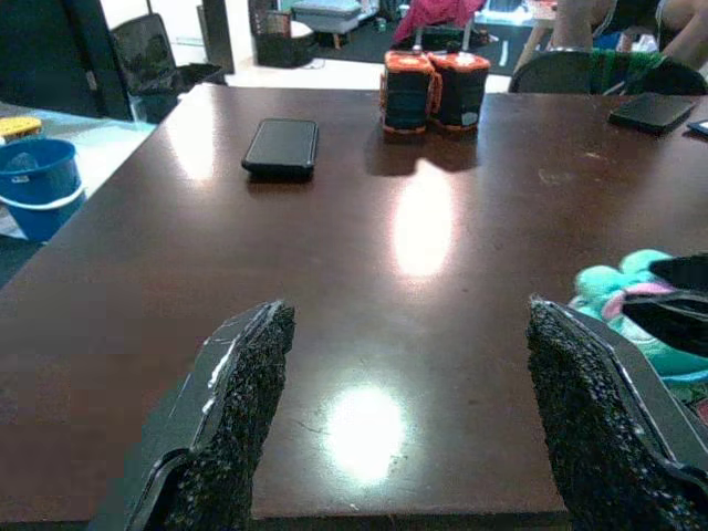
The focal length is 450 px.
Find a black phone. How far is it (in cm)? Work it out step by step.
Location: (281, 152)
Endpoints: (251, 146), (316, 152)
Span in the image = sqrt((316 - 251)^2 + (152 - 146)^2) = 65 px
Physical span: about 7.2 cm
Depth = focal length * physical span / span in the image = 450 * 7.2 / 65 = 49.8 cm
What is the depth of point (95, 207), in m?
0.41
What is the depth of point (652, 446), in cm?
6.4
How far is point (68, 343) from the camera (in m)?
0.27
